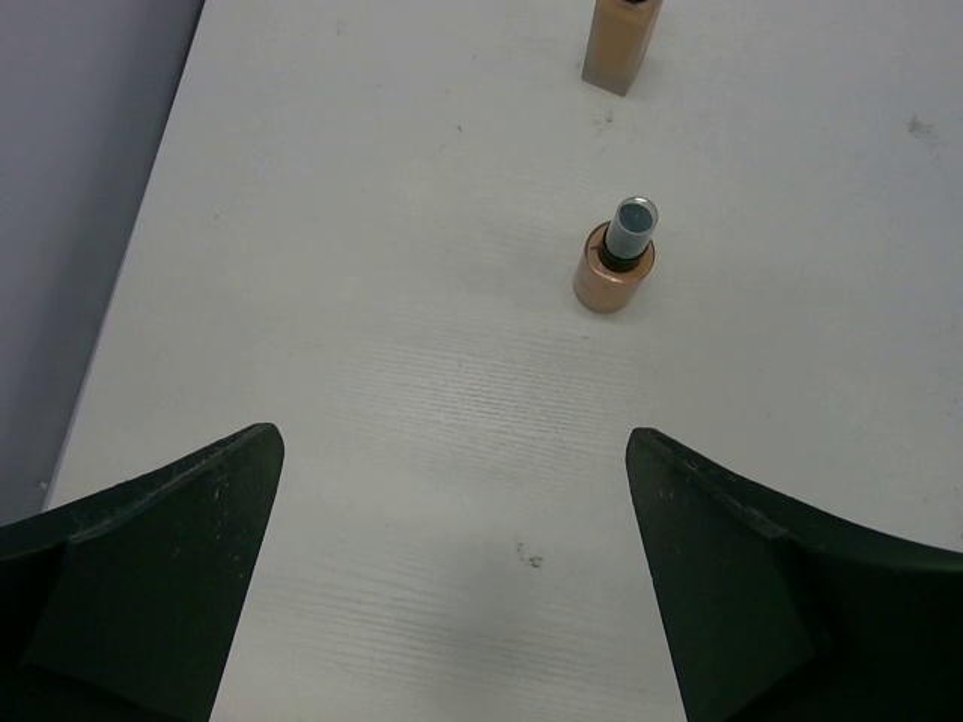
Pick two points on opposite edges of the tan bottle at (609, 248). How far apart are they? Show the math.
True size ≈ 3.6 cm
Opposite edges: (589, 234), (647, 274)
Size in pixels = sqrt((647 - 589)^2 + (274 - 234)^2) = 70 px
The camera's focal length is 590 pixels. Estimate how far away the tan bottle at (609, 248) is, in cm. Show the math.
Distance = focal length * true size / size in pixels = 590 * 3.6 / 70 = 30.3 cm
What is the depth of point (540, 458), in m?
0.333
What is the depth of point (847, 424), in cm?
32.8
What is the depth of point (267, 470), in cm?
14.0
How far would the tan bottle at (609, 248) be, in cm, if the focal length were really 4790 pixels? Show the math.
Distance = focal length * true size / size in pixels = 4790 * 3.6 / 70 = 246.3 cm
